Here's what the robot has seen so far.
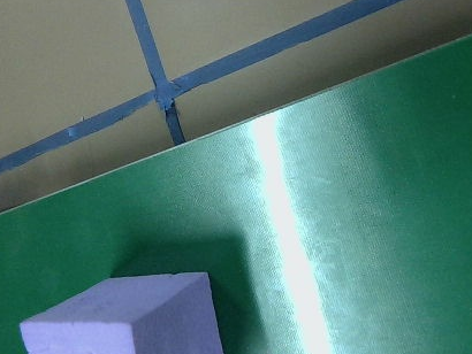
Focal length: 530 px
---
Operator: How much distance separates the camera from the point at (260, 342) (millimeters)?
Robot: 246
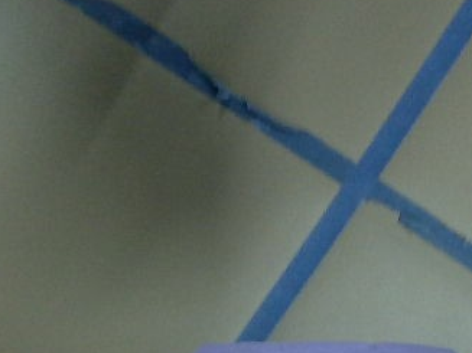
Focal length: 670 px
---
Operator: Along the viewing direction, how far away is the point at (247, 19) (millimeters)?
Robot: 255
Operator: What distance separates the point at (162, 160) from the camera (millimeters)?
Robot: 257
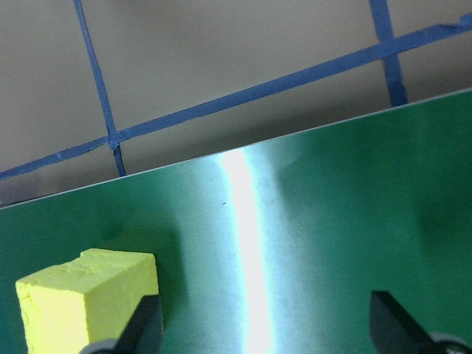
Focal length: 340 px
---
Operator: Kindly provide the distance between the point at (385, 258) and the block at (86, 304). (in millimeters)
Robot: 159
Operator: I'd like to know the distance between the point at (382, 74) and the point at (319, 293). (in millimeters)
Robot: 145
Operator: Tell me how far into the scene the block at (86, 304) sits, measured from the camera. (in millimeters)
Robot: 182
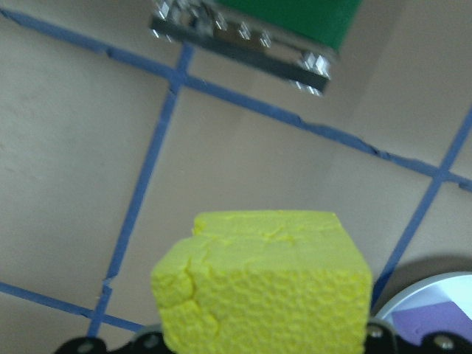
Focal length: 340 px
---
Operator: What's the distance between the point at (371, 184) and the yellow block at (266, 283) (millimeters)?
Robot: 239
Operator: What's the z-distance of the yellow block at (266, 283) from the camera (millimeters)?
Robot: 90
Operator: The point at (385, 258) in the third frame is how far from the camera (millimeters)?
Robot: 174
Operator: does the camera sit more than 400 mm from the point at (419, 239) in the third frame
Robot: No
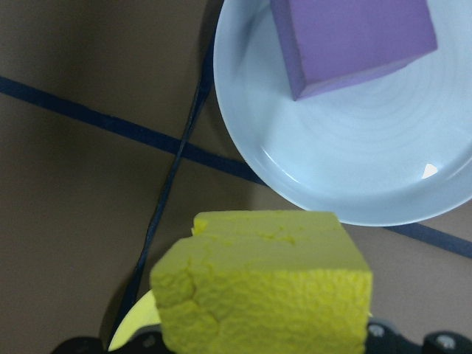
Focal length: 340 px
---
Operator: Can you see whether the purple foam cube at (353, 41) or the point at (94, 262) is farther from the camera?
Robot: point at (94, 262)
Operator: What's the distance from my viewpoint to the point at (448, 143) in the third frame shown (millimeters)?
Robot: 154
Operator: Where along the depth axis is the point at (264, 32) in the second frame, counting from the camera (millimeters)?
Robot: 255
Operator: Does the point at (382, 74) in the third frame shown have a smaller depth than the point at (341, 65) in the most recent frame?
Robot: No
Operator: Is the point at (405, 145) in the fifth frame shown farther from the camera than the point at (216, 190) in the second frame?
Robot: No
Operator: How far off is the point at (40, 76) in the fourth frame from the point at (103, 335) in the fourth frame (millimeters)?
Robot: 249
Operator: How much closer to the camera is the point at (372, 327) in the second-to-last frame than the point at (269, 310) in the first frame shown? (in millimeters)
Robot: 127
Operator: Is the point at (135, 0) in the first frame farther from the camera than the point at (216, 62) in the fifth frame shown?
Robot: Yes
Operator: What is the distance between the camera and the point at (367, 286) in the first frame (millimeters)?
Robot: 218
